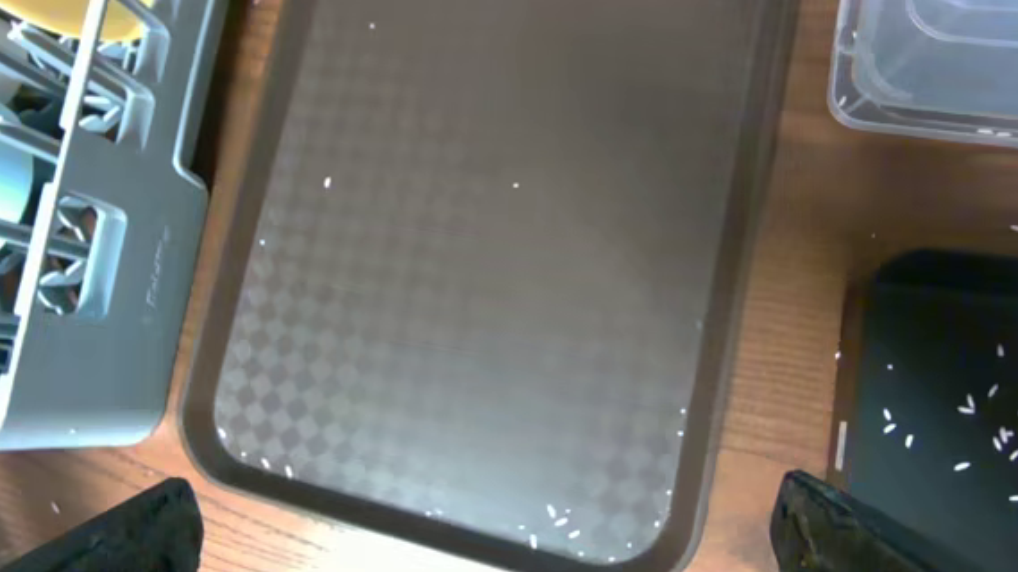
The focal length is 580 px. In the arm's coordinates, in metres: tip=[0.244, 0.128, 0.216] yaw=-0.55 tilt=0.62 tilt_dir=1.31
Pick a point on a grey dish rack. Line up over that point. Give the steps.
Grey dish rack: at (40, 336)
Spot straight below the gripper: (561, 448)
Offset right in the image ≈ -0.249 m
Offset up in the image ≈ 0.055 m
Image right, in the arm's axes = (cos(yaw), sin(yaw)) = (cos(-0.55), sin(-0.55)) = (0.853, -0.523)
Image up, in the arm's axes = (-sin(yaw), cos(yaw)) = (0.523, 0.853)
Move = offset right · image right + offset up · image up = -0.249 · (0.853, -0.523) + 0.055 · (0.523, 0.853) = (-0.184, 0.177) m
Target = tip + move = (0.244, 0.128) + (-0.184, 0.177) = (0.060, 0.305) m
Distance to move = √((-0.184)² + 0.177²) = 0.255 m
Lined up before moving (within 0.02 m)? 0.255 ≥ 0.02, so no
